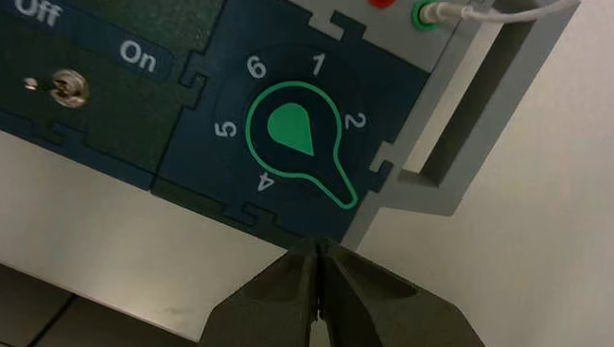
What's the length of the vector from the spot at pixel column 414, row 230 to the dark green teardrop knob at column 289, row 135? My estimate is 175mm.
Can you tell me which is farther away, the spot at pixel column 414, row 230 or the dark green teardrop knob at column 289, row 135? It's the spot at pixel column 414, row 230.
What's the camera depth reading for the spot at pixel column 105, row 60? Maybe 181mm.
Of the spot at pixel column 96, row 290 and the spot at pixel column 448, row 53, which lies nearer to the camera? Closer: the spot at pixel column 448, row 53
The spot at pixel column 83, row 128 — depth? I'd say 189mm.
